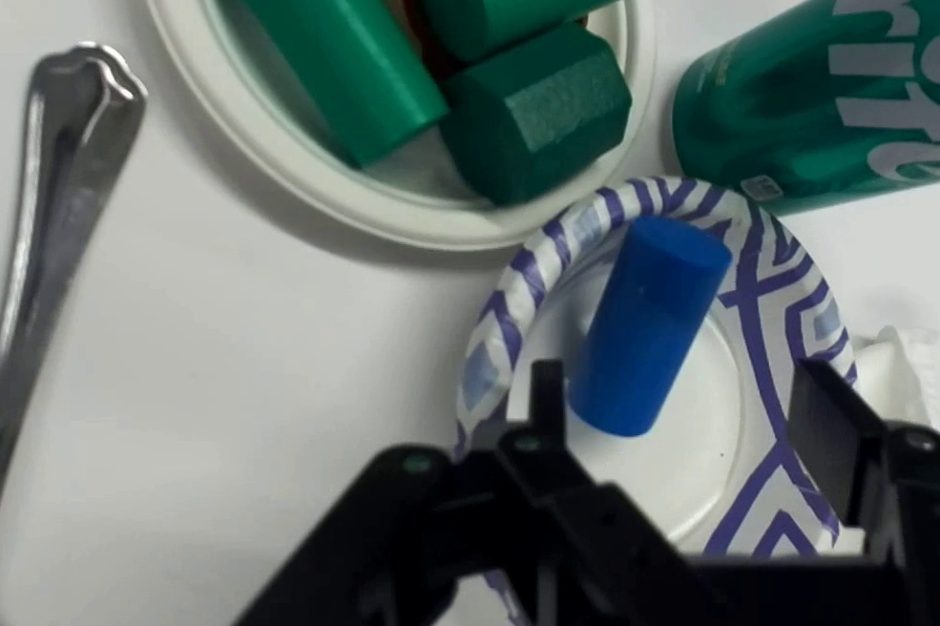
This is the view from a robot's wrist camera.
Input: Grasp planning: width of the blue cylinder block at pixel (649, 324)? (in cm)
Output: 2.9 centimeters
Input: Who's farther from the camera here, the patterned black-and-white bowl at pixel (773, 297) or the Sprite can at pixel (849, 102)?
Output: the patterned black-and-white bowl
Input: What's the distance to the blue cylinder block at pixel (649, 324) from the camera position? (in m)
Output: 0.192 meters
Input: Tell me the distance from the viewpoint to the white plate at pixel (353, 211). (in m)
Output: 0.183 meters
